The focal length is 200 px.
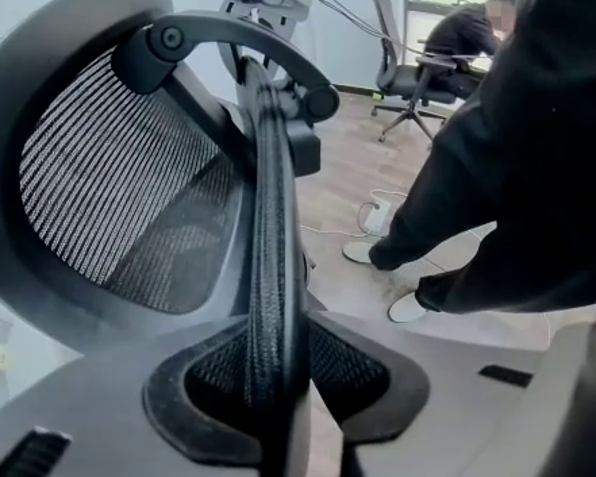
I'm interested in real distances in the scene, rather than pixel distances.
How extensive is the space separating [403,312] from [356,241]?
1.569ft

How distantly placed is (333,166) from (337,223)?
52.6 cm

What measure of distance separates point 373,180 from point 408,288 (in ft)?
2.55

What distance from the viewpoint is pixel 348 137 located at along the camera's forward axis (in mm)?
1669

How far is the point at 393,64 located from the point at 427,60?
0.24 m

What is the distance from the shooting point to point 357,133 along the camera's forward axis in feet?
5.49

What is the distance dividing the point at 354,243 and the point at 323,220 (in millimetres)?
259

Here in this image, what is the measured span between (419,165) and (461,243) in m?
0.67

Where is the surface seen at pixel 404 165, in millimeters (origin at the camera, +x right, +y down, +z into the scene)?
(811, -538, 1391)

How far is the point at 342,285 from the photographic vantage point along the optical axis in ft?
3.63

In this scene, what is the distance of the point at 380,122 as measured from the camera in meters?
1.69

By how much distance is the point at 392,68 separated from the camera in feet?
3.53

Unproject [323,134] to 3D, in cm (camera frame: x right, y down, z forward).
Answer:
(24.9, -96.7, 175.2)

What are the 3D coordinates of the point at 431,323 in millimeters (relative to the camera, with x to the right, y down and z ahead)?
(690, 446, 927)

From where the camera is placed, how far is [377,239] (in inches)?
46.36

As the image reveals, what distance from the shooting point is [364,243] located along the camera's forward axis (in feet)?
3.86

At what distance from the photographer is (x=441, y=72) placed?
3.074 ft

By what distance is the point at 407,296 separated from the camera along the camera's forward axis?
1004 millimetres
